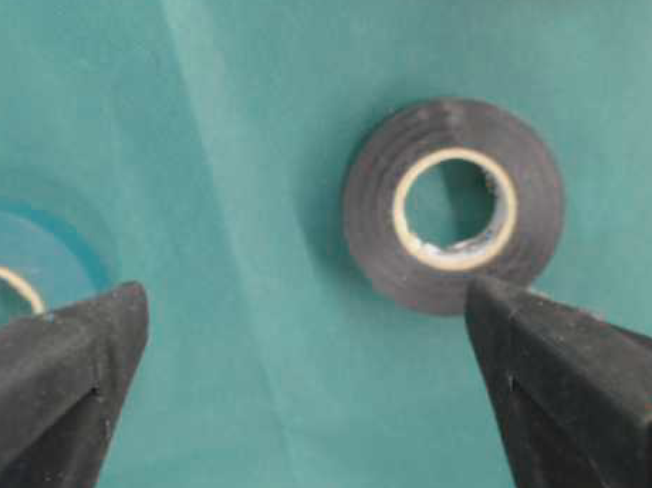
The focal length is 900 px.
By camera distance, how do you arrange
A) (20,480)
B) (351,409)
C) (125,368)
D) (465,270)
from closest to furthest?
(20,480) < (125,368) < (465,270) < (351,409)

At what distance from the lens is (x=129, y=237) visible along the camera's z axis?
289mm

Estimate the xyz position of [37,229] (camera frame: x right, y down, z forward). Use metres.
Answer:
(-0.087, -0.005, 0.269)

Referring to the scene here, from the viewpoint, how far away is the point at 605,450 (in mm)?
103

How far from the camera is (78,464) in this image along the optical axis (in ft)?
0.444

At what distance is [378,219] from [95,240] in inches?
3.60

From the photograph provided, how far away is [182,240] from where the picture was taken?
0.290 m

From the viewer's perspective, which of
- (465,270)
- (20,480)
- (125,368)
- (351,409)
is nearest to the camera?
(20,480)

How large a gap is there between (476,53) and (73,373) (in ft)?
0.628

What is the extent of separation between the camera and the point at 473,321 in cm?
15.9

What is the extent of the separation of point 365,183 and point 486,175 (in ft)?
0.133

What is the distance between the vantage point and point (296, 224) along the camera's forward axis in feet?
0.954

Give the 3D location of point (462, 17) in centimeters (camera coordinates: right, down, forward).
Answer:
(4.2, -7.0, 28.2)

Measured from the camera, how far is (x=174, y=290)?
0.960 ft

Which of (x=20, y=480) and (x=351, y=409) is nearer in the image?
(x=20, y=480)

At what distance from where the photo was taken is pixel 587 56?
0.286 m

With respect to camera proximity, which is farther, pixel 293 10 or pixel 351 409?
pixel 351 409

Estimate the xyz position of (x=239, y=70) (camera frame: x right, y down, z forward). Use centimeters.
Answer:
(-2.7, -5.4, 28.2)

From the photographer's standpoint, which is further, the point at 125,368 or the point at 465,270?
the point at 465,270

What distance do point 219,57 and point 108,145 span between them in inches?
1.75

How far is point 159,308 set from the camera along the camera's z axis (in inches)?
11.56

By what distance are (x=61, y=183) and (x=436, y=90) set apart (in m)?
0.122

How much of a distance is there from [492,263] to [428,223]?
0.026m
